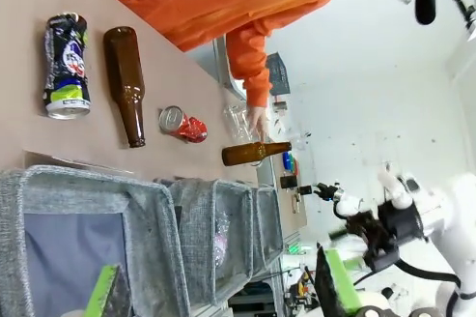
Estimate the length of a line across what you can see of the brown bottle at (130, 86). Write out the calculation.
Physical size ~ 5.4 cm
Endpoints: (110, 90), (143, 84)
Size in the image = sqrt((143 - 110)**2 + (90 - 84)**2) = 34 px
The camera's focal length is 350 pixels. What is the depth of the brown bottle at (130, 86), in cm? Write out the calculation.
Depth = focal length * physical size / size in the image = 350 * 5.4 / 34 = 55.6 cm
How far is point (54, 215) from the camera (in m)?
0.385
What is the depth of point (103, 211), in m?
0.467
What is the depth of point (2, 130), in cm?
33.5
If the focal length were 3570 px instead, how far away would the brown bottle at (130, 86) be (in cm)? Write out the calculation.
Depth = focal length * physical size / size in the image = 3570 * 5.4 / 34 = 567.0 cm
